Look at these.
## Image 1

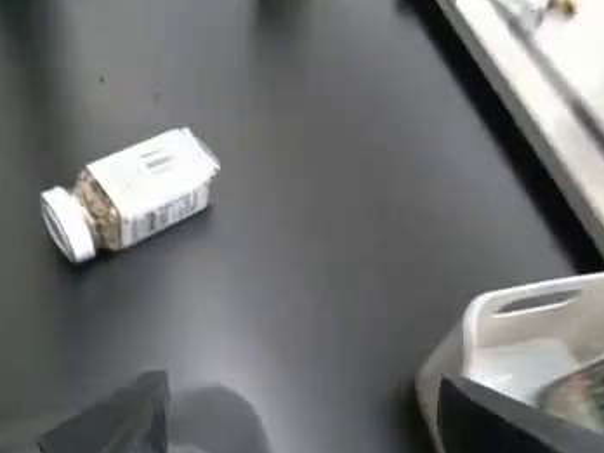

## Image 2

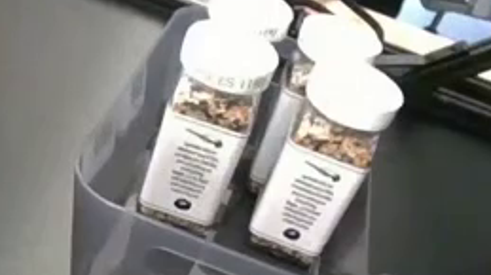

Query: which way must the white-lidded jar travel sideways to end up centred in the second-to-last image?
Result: right
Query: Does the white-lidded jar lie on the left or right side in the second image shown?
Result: right
